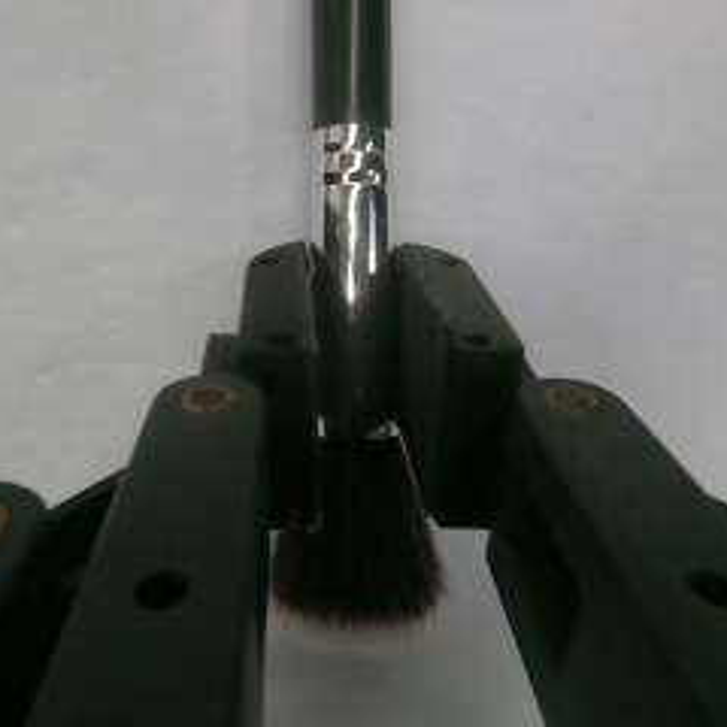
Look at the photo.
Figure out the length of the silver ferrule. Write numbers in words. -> Four centimetres.
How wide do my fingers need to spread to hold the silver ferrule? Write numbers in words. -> One centimetre.
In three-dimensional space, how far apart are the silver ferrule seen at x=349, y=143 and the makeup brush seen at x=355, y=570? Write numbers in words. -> Six centimetres.
